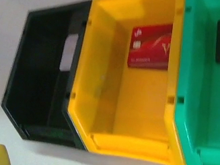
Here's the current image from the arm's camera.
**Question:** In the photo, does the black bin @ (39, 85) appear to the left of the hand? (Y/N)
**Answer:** Y

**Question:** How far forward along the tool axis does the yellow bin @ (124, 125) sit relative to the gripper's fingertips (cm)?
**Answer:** ~19.2 centimeters

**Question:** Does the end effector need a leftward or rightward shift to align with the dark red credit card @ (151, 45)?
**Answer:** right

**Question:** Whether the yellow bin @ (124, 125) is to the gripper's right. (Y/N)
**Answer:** N

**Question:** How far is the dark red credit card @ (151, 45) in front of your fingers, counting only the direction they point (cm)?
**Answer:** ~24.5 centimeters

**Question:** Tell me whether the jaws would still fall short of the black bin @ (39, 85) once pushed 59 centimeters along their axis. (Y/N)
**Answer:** N

